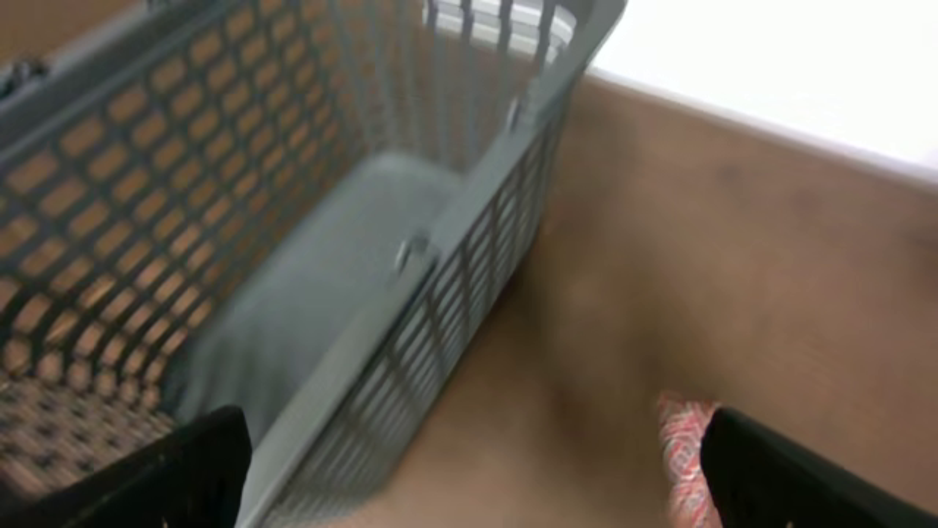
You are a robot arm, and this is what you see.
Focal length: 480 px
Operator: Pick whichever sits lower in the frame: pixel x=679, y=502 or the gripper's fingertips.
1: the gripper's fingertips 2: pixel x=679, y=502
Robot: 2
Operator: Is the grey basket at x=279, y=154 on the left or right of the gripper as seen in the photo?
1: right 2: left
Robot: 2
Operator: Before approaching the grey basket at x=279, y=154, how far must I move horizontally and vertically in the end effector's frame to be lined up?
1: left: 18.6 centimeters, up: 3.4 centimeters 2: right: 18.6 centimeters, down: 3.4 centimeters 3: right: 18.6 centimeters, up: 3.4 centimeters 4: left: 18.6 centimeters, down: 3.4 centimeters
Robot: 4
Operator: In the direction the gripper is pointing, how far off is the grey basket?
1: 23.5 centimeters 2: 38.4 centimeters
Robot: 2
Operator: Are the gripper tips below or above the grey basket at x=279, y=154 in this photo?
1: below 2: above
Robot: 1
